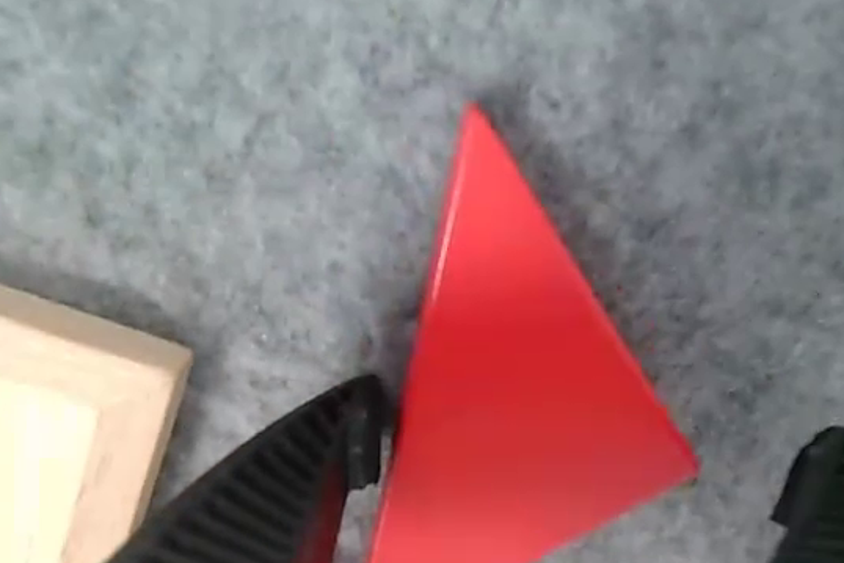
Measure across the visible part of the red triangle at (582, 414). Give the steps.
Actual span ≈ 4.3 cm
Edge pixels: (409, 377), (682, 436)
Apparent span = √((682 − 409)² + (436 − 377)²) = 279 px
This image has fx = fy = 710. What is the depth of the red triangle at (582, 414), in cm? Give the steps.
Depth = focal length × actual span / apparent span = 710 × 4.3 / 279 = 10.9 cm
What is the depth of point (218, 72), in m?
0.103
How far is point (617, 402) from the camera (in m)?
0.109
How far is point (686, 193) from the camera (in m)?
0.110
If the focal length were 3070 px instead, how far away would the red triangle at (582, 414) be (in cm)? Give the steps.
Depth = focal length × actual span / apparent span = 3070 × 4.3 / 279 = 47.3 cm
